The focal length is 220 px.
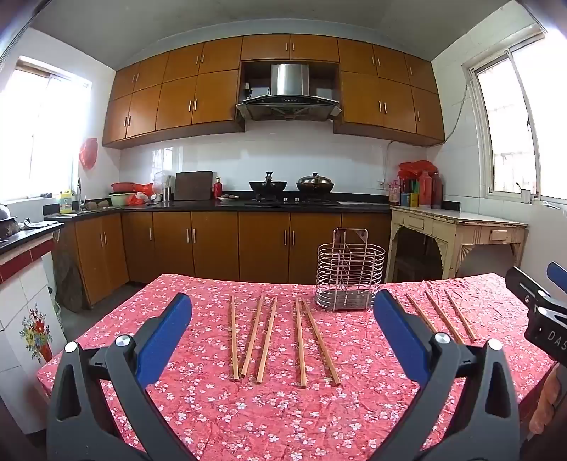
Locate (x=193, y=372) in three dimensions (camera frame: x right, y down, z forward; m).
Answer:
(-0.128, 0.204, 0.246)

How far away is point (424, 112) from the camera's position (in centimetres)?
156.8

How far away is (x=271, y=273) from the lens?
1648mm

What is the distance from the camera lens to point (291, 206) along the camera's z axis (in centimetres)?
155.9

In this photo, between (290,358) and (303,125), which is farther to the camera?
(303,125)

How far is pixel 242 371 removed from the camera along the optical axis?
0.26 meters

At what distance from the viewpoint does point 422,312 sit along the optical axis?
39.2 centimetres

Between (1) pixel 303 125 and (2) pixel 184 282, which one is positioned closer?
(2) pixel 184 282

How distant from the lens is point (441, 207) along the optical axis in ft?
5.75

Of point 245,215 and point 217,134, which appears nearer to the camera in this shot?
point 245,215

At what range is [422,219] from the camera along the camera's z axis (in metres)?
1.05

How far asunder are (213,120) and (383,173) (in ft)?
5.64

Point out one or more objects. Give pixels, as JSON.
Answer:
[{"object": "tabletop", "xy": [248, 418]}, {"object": "wire utensil holder", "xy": [350, 271]}]

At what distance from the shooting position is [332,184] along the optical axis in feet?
5.80

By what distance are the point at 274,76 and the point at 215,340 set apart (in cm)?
204.5

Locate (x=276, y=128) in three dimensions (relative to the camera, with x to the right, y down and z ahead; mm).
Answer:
(-59, -1002, 2000)

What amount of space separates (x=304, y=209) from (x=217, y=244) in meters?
0.70

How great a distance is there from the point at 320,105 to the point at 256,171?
2.891 ft
